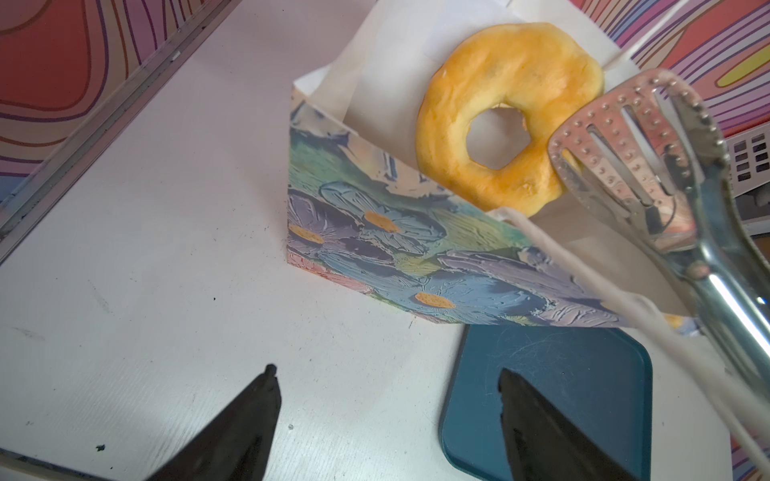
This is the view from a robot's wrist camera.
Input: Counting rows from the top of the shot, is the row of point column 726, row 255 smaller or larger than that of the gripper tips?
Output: smaller
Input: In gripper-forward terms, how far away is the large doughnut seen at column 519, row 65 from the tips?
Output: 9.7 centimeters
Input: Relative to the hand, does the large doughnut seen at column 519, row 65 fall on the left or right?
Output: right
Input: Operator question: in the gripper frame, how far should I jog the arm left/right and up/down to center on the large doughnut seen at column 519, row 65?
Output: 6.8 centimeters to the right, 9.9 centimeters up
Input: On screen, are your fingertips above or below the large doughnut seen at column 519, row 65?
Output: below
